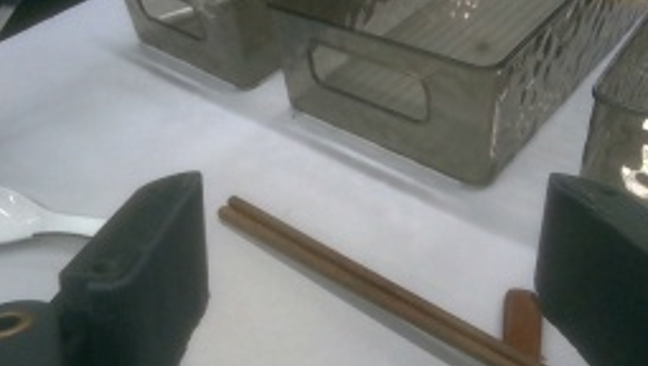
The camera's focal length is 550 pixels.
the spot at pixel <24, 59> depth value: 19.1in
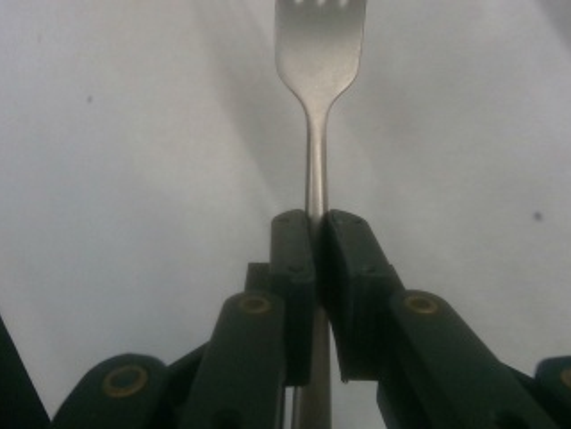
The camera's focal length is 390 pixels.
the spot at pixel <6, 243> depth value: 5.5in
